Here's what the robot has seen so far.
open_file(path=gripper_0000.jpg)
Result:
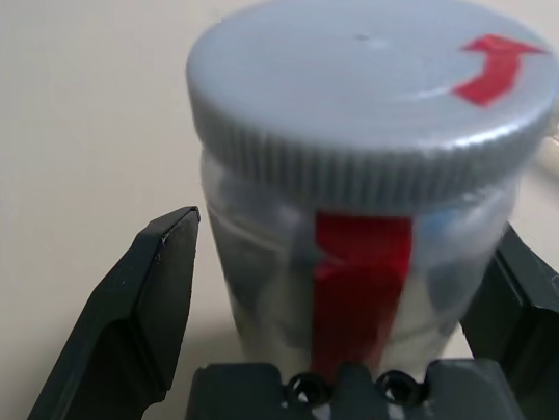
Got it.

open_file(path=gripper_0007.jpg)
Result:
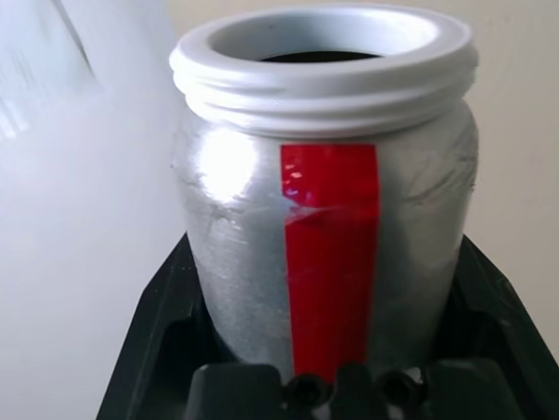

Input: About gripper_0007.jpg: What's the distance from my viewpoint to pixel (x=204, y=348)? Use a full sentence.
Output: Pixel (x=204, y=348) is at a depth of 0.088 m.
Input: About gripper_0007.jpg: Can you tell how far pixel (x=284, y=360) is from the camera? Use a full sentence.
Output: The distance from the camera to pixel (x=284, y=360) is 0.081 m.
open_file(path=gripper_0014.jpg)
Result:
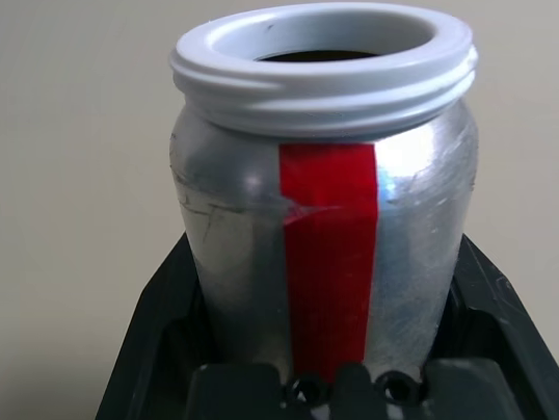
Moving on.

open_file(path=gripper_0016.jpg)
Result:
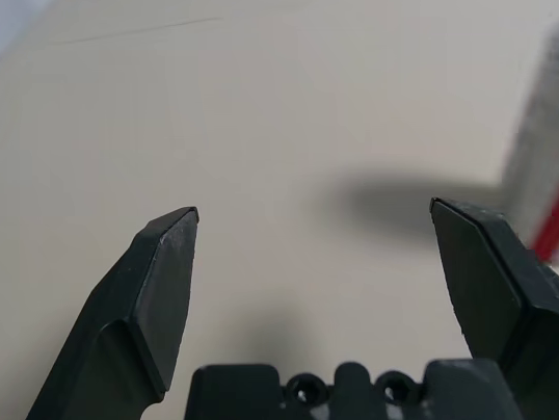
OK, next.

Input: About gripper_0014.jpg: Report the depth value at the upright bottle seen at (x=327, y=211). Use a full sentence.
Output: Looking through the camera, the upright bottle seen at (x=327, y=211) is about 0.062 m away.
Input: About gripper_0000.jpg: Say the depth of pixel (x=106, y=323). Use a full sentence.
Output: The z-distance from the camera to pixel (x=106, y=323) is 0.076 m.
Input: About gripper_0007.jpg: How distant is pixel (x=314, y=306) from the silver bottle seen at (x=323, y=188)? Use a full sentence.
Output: A straight line from the silver bottle seen at (x=323, y=188) to pixel (x=314, y=306) would be 0.023 m long.
